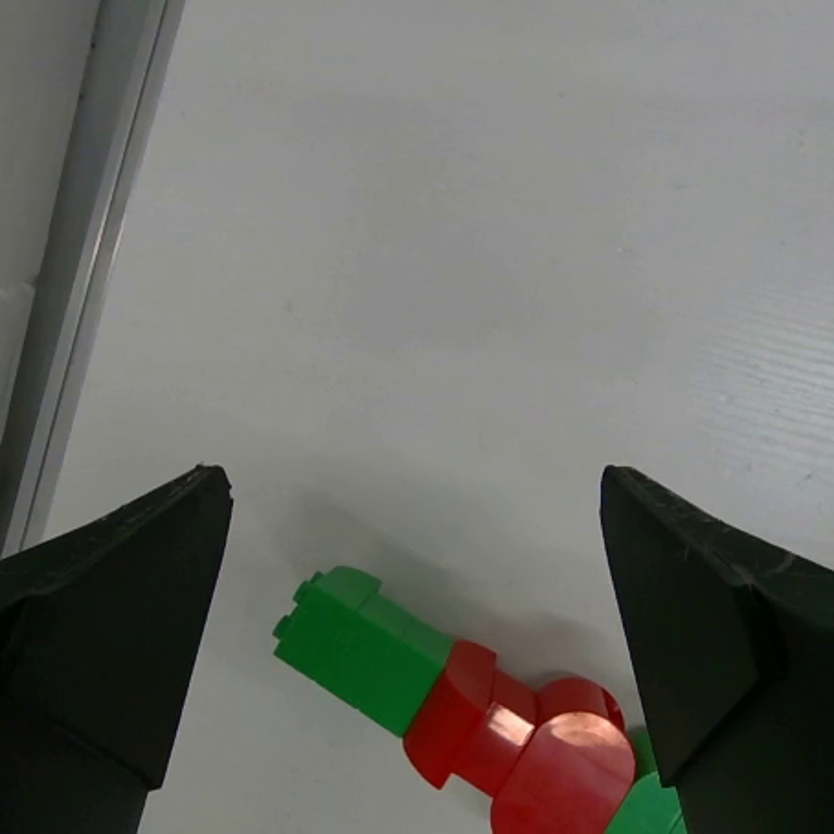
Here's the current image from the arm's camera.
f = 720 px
### If the joined green lego at 348,636 started tipping sideways toward the green block at 642,805, which side of the joined green lego at 348,636, right or left as the camera sees it, would need a brace?
right

### To swap the joined green lego at 348,636 and the green block at 642,805, which way should someone at the camera slide the joined green lego at 348,636, left or right?
right

